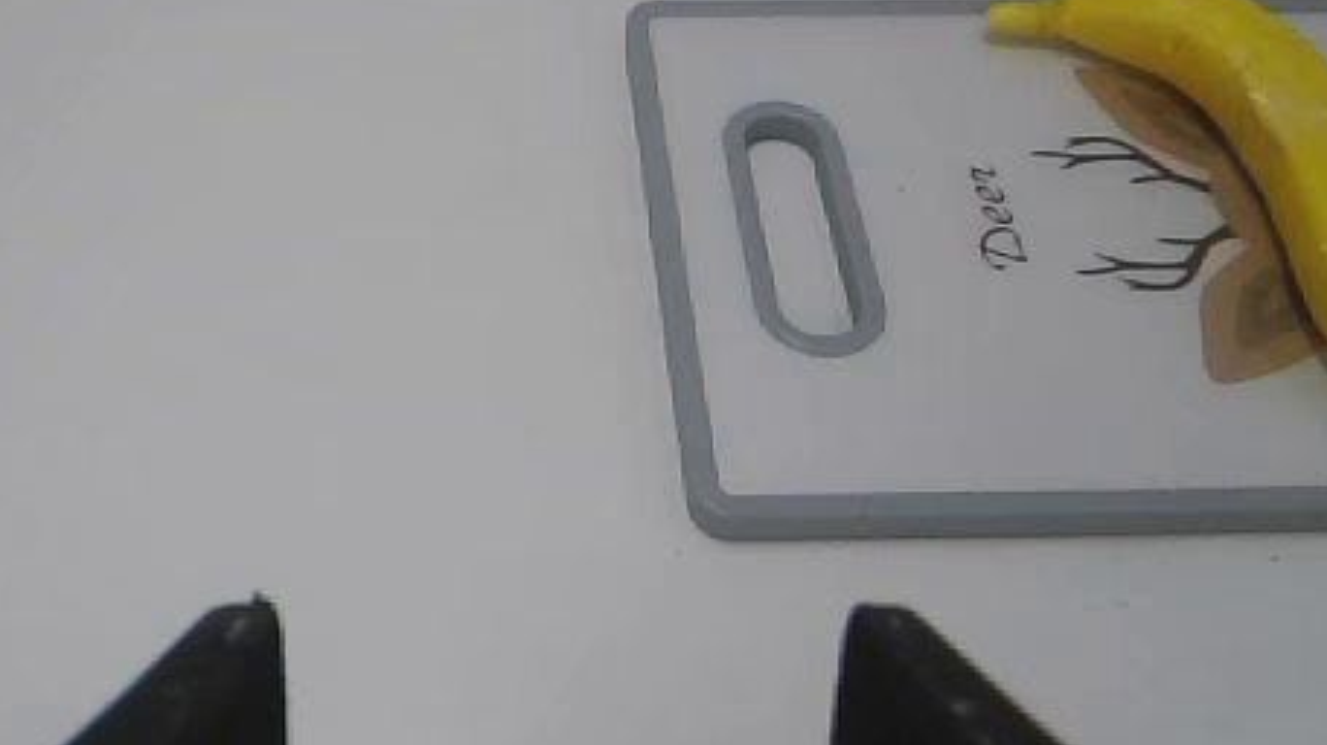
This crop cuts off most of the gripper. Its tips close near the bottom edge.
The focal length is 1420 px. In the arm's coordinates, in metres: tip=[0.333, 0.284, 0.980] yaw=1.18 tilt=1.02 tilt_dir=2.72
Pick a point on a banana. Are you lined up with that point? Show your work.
Banana: pixel (1290, 114)
Going straight down, the gripper lands: below the image
Gap right in the image ~ 0.247 m
Gap up in the image ~ 0.292 m
Image right, in the arm's axes = (cos(yaw), sin(yaw)) = (cos(1.18), sin(1.18)) = (0.381, 0.925)
Image up, in the arm's axes = (-sin(yaw), cos(yaw)) = (-0.925, 0.381)
Move = gap right * image right + gap up * image up = 0.247 * (0.381, 0.925) + 0.292 * (-0.925, 0.381) = (-0.176, 0.340) m
Goal = tip + move = (0.333, 0.284) + (-0.176, 0.340) = (0.157, 0.624) m
Distance to move = sqrt((-0.176)**2 + 0.340**2) = 0.383 m
Lined up (within 0.02 m)? 0.383 >= 0.02, so no
